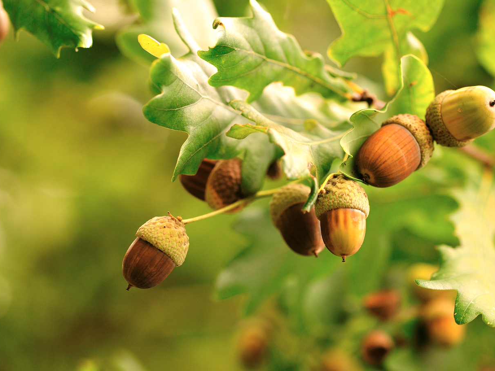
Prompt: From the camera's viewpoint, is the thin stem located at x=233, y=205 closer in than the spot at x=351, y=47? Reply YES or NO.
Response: YES

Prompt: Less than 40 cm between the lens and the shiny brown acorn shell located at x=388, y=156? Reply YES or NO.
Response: YES

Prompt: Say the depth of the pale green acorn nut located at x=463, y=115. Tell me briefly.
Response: It's about 17.3 cm away.

